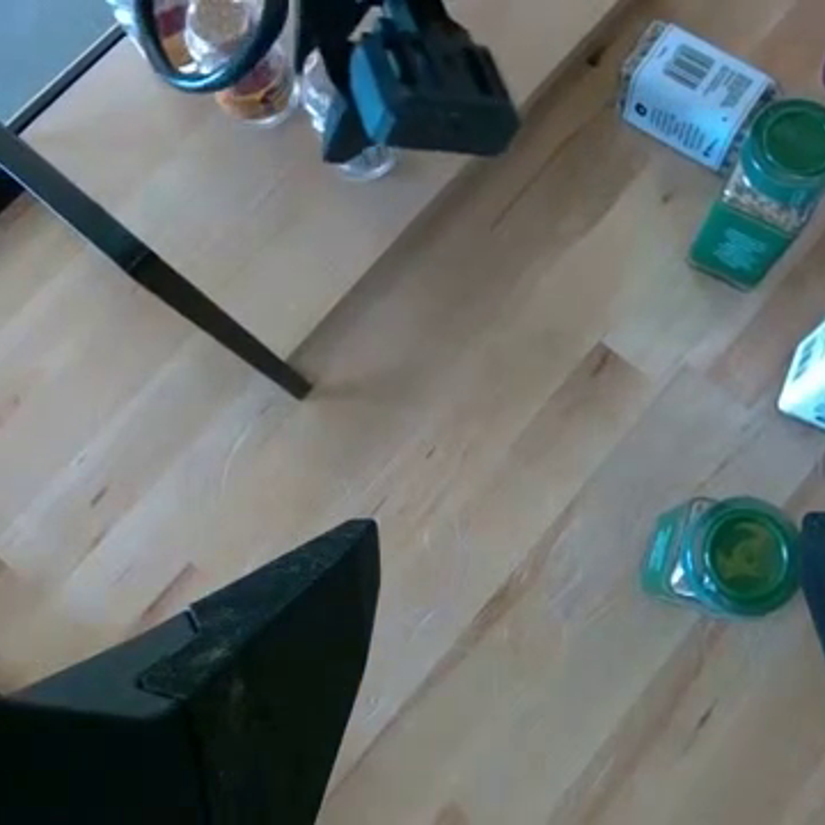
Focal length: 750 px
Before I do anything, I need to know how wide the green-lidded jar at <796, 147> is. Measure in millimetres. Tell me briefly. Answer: The green-lidded jar at <796, 147> is roughly 40 mm across.
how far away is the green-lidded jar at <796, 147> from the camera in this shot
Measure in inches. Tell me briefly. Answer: The green-lidded jar at <796, 147> has a depth from the camera of 12.5 in.
